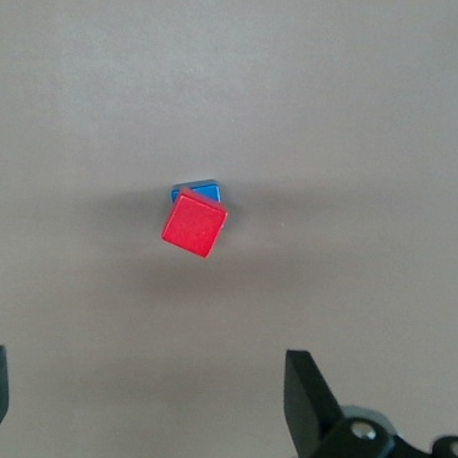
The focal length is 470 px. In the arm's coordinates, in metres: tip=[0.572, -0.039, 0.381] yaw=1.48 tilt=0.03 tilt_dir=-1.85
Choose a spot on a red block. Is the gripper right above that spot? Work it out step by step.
Red block: at (196, 221)
Where the gripper would land: (174, 217)
Gap right in the picture ≈ 0.019 m
Gap up in the picture ≈ -0.004 m
Picture right, in the arm's axes = (cos(yaw), sin(yaw)) = (cos(1.48), sin(1.48)) = (0.091, 0.996)
Picture up, in the arm's axes = (-sin(yaw), cos(yaw)) = (-0.996, 0.091)
Move = gap right · picture right + gap up · picture up = 0.019 · (0.091, 0.996) + (-0.004) · (-0.996, 0.091) = (0.006, 0.019) m
New position = tip + move = (0.572, -0.039) + (0.006, 0.019) = (0.578, -0.020) m
Distance to move = √(0.006² + 0.019²) = 0.01992 m
Lined up (within 0.02 m)? 0.01992 < 0.02, so yes
